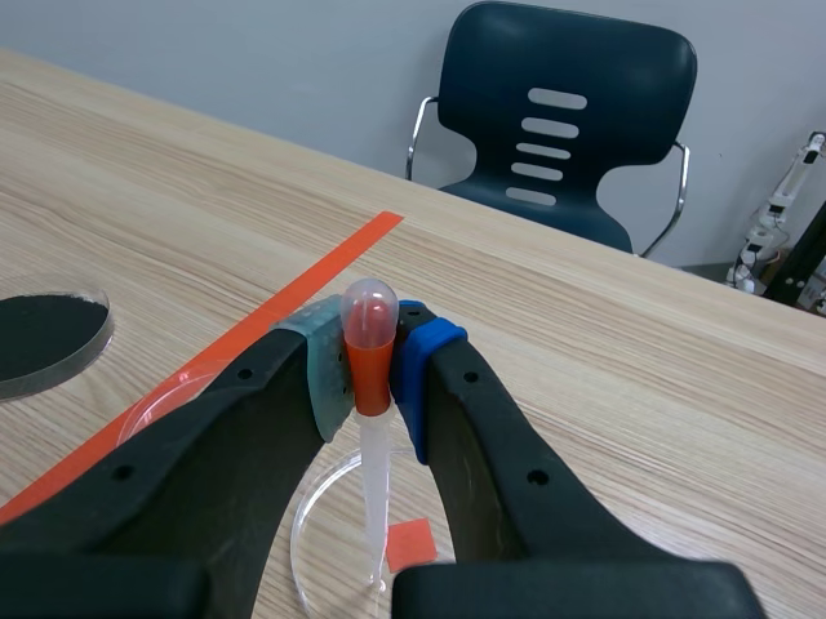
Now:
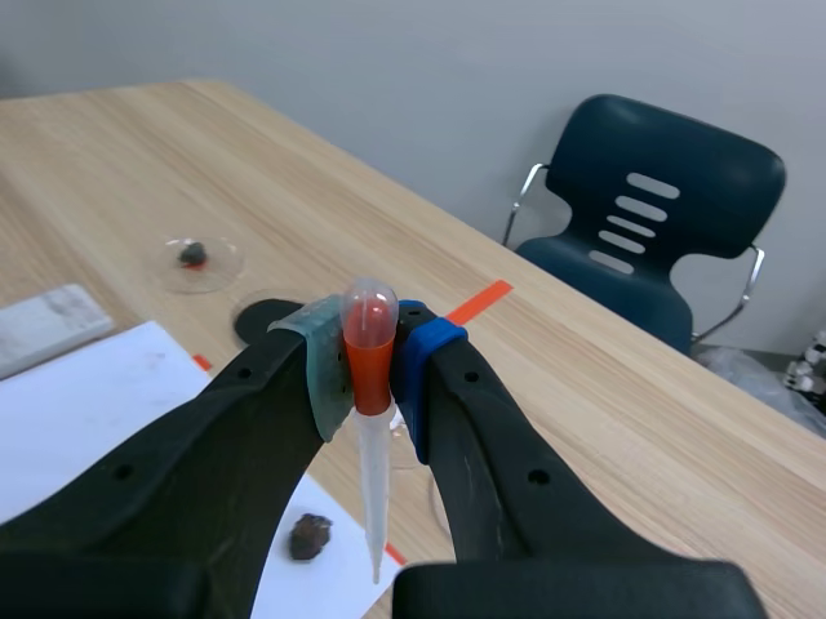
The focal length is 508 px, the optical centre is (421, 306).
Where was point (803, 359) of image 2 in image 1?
[740, 262]
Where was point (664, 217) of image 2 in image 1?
[575, 132]
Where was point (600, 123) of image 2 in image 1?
[483, 39]
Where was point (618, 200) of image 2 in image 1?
[524, 123]
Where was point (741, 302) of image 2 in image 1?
[677, 207]
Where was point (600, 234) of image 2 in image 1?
[513, 167]
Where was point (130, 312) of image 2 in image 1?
out of view
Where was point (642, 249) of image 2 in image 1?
[560, 175]
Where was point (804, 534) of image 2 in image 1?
out of view
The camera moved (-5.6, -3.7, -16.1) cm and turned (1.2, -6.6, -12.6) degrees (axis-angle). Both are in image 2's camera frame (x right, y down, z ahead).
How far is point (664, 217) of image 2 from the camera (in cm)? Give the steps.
Match in image 1: (575, 132)
Lens distortion: small
Without the rotation = (575, 132) rotated by (-1.2, 6.6, 12.6) degrees = (675, 182)
Shift in y = 182 - 217 = -35 px
Pixels from centre = 182 - 306 = -124 px
Depth = (focal length · move down - pixels from centre · move ahead) / shift = (508 · (-3.7) - (-124) · (-16.1)) / (-35) = (-1879.6 - 1996.4) / (-35) = -3876 / (-35) = 110.7 cm
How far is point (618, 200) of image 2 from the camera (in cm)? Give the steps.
Match in image 1: (524, 123)
Lens distortion: small
Without the rotation = (524, 123) rotated by (-1.2, 6.6, 12.6) degrees = (623, 163)
Shift in y = 163 - 200 = -37 px
Pixels from centre = 163 - 306 = -143 px
Depth = (focal length · move down - pixels from centre · move ahead) / shift = (508 · (-3.7) - (-143) · (-16.1)) / (-37) = (-1879.6 - 2302.3) / (-37) = -4181.9 / (-37) = 113.0 cm
